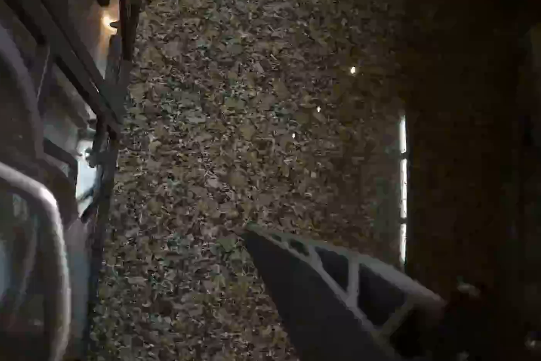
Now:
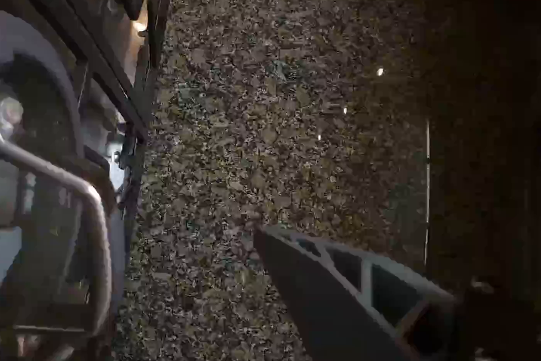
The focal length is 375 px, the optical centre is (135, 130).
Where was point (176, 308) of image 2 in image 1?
[153, 314]
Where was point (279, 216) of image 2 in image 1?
[260, 215]
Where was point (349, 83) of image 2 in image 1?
[329, 76]
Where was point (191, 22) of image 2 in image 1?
[166, 13]
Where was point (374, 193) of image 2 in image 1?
[356, 188]
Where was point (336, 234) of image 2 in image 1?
[318, 232]
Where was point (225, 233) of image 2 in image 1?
[203, 233]
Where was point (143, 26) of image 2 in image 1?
[114, 17]
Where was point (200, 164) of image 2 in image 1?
[176, 162]
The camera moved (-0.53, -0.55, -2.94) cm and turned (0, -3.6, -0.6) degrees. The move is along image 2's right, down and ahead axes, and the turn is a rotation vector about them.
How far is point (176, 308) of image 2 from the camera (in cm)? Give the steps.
Match in image 1: (153, 314)
Lens distortion: small
Without the rotation = (153, 314) rotated by (0, 3.6, 0.6) degrees = (175, 315)
Shift in y = 315 - 308 = 7 px, too small to triangulate
Depth ≈ 50.2 cm
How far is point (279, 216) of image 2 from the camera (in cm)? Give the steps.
Match in image 1: (260, 215)
Lens distortion: small
Without the rotation = (260, 215) rotated by (0, 3.6, 0.6) degrees = (286, 218)
Shift in x = 286 - 279 = 7 px, too small to triangulate
Depth ≈ 50.4 cm
